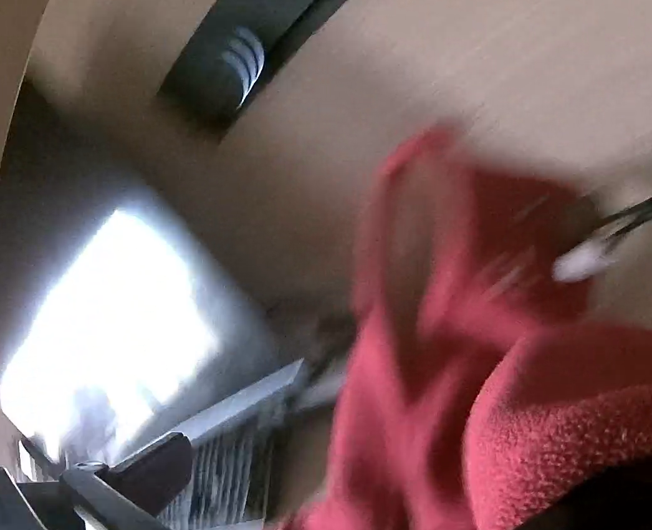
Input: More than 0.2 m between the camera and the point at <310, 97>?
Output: yep
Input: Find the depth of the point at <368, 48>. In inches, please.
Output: 14.4 in
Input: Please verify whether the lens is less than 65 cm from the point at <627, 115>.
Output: yep
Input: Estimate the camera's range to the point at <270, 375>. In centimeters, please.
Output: 46.0 cm
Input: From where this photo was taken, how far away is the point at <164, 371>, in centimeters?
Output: 52.7 cm
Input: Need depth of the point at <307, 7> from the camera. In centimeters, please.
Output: 34.9 cm
